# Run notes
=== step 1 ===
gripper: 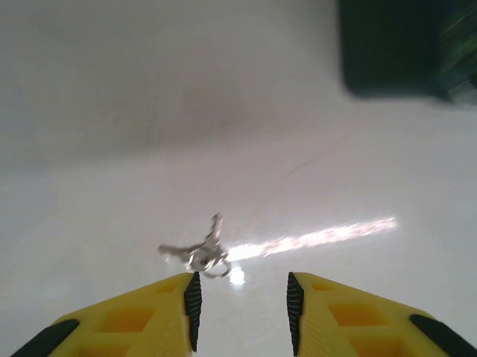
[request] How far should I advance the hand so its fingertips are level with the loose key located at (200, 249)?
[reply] roughly 6.3 cm
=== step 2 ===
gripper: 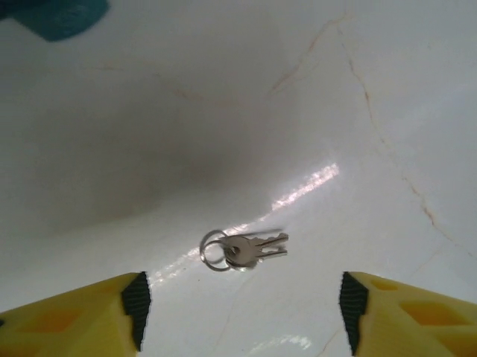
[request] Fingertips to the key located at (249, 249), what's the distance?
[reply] roughly 4.1 cm
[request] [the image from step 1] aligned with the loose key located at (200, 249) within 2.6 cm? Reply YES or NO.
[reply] NO
